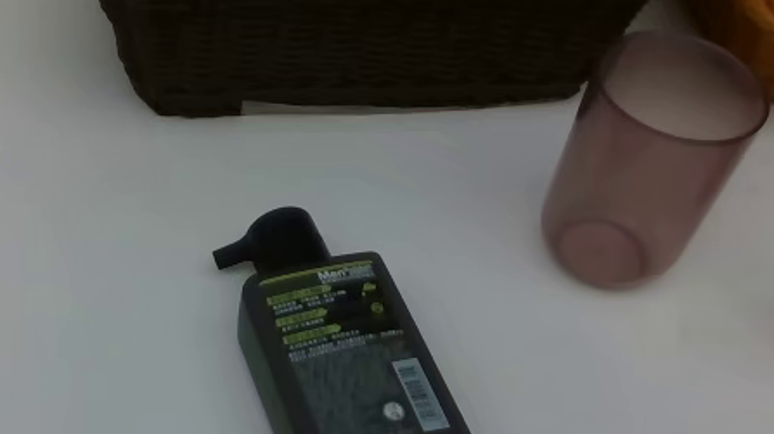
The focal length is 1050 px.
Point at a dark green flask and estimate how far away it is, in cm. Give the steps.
Location: (350, 384)
Opposite edges: (259, 392), (418, 329)
Apparent size = sqrt((418 - 259)^2 + (392 - 329)^2) = 171 px
True size: about 6.7 cm
Depth = focal length * true size / apparent size = 1050 * 6.7 / 171 = 41.1 cm
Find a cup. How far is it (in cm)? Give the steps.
Location: (648, 159)
Opposite edges: (568, 273), (714, 44)
Apparent size = sqrt((714 - 568)^2 + (273 - 44)^2) = 272 px
True size: about 11.2 cm
Depth = focal length * true size / apparent size = 1050 * 11.2 / 272 = 43.2 cm
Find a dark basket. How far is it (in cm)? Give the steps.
Location: (383, 37)
Opposite edges: (106, 16), (634, 16)
Apparent size = 634 - 106 = 528 px
True size: about 24.6 cm
Depth = focal length * true size / apparent size = 1050 * 24.6 / 528 = 48.9 cm
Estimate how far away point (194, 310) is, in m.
0.461
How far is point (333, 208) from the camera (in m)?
0.505
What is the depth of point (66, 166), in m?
0.511
